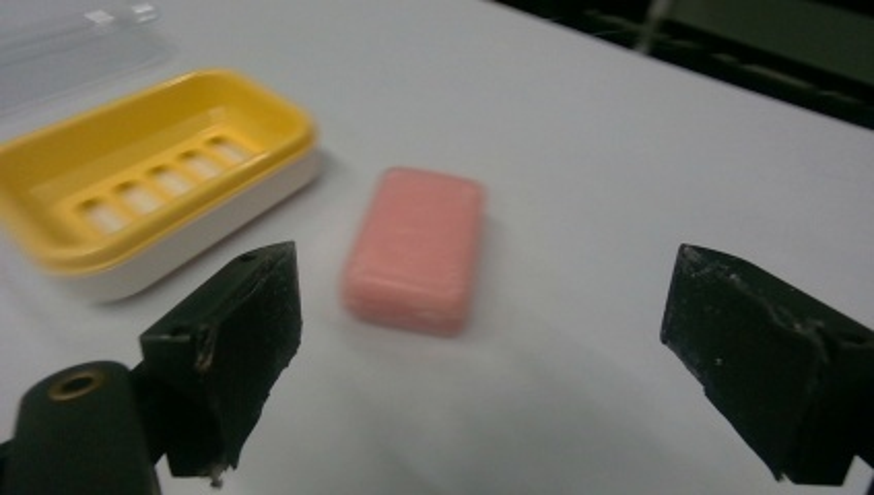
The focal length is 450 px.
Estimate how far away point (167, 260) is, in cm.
18.9
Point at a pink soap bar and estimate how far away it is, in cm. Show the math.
Pixel: (415, 250)
Edges: (355, 238), (476, 261)
Size in pixels = sqrt((476 - 355)^2 + (261 - 238)^2) = 123 px
Actual size ≈ 5.2 cm
Distance from the camera = focal length * actual size / size in pixels = 450 * 5.2 / 123 = 19.0 cm
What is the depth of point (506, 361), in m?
0.19
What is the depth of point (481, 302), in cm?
20.8
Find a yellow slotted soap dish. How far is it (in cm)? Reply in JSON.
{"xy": [132, 172], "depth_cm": 23.0}
